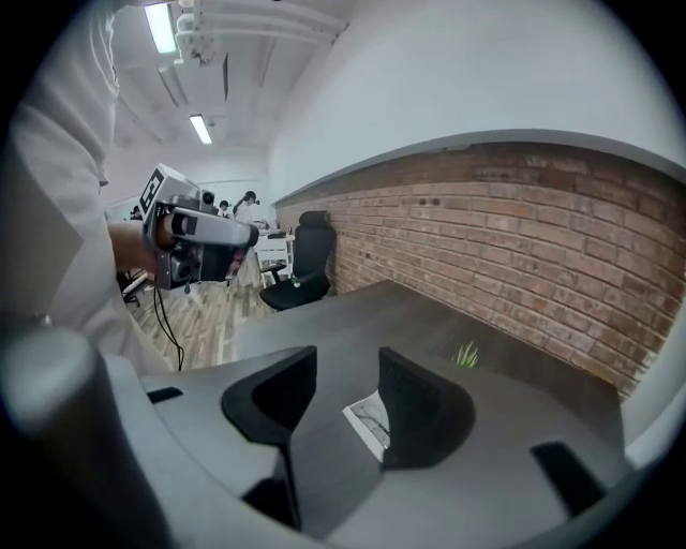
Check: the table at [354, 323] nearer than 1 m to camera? yes
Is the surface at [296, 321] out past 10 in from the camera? yes
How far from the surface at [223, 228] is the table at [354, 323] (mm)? around 517 mm
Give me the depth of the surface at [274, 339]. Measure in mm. around 475 mm
